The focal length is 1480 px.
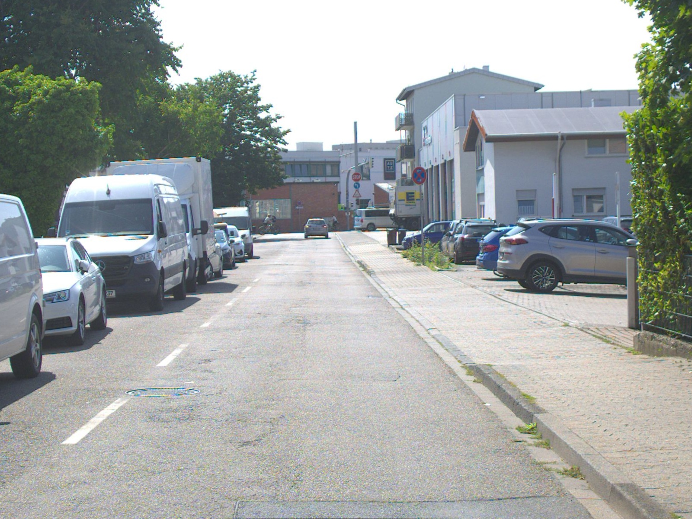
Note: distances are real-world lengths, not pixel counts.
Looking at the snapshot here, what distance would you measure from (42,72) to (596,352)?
2506 cm

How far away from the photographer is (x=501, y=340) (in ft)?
63.8

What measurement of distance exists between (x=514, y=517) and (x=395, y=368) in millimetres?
8466

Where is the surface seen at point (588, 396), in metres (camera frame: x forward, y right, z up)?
(12.46, 2.03, -1.14)

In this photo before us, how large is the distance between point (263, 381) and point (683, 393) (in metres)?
4.33

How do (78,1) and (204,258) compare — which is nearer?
(204,258)

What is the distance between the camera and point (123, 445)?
1043 cm

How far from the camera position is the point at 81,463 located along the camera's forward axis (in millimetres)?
9583

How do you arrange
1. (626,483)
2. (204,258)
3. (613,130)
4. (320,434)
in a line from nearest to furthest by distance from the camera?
1. (626,483)
2. (320,434)
3. (204,258)
4. (613,130)

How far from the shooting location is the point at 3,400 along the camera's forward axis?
13.4 metres

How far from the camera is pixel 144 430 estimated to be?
1109 cm

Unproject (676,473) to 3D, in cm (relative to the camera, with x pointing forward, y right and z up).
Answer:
(867, 192, -124)

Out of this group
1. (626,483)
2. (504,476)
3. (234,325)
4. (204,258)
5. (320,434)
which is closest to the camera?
(626,483)

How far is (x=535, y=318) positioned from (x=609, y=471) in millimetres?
15132

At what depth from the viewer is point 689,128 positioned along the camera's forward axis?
49.7 ft

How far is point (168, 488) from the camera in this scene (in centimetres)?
871

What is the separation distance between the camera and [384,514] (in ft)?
26.2

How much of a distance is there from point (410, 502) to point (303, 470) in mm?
1201

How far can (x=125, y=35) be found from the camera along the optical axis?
50.3 metres

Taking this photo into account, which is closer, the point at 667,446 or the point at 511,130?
the point at 667,446

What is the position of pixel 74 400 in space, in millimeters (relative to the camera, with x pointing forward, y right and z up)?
(13301, -2441, -1258)

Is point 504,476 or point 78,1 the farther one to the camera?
point 78,1

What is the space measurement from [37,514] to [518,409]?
5.63m
